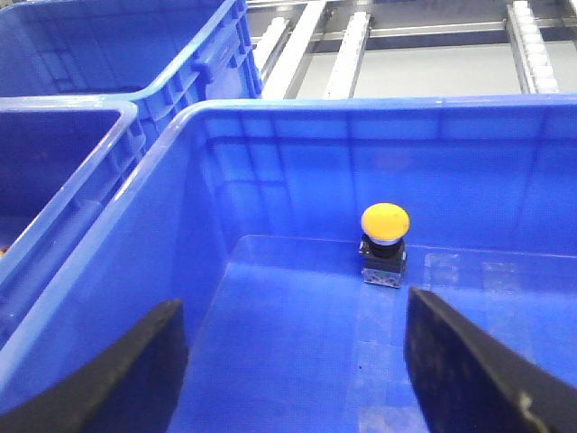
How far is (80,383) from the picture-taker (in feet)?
0.251

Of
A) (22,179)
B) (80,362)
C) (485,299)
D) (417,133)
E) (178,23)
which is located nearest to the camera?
(80,362)

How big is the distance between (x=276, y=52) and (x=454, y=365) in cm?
85.9

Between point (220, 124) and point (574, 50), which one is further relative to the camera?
point (574, 50)

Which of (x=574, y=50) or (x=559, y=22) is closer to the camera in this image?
(x=574, y=50)

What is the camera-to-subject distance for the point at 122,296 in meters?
0.302

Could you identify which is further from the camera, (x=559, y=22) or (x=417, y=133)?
(x=559, y=22)

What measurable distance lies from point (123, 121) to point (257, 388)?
0.254m

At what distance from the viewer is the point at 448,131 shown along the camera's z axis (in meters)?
0.340

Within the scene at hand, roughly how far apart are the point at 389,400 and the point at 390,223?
13.7cm

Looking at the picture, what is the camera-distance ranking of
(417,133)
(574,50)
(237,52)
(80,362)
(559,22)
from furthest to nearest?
(559,22), (574,50), (237,52), (417,133), (80,362)

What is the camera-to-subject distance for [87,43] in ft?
2.450

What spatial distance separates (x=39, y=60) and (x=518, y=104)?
0.776m

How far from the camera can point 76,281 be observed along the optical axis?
0.263 m

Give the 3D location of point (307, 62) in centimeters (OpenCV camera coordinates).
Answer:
(4.2, -27.0, 84.0)

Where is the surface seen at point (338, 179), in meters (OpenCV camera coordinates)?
(0.047, -0.024, 0.399)

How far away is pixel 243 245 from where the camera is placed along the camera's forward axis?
47.3 centimetres

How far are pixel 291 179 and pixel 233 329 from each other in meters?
0.147

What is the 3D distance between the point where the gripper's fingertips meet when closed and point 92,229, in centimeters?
21.9

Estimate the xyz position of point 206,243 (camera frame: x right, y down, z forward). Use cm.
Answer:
(-7.4, 3.4, 41.4)

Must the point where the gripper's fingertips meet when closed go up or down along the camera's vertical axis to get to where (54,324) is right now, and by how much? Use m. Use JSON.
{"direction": "down", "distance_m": 0.033}

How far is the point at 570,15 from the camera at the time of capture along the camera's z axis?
0.827 metres

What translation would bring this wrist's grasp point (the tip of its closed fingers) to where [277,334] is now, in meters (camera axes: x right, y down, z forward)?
(-0.011, 0.082, 0.281)

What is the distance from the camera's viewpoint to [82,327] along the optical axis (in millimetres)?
267

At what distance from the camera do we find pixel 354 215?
425mm

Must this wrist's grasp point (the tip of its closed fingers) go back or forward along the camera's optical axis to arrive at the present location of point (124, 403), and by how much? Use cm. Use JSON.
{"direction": "back", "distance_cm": 3.7}

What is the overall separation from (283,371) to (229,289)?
0.331 ft
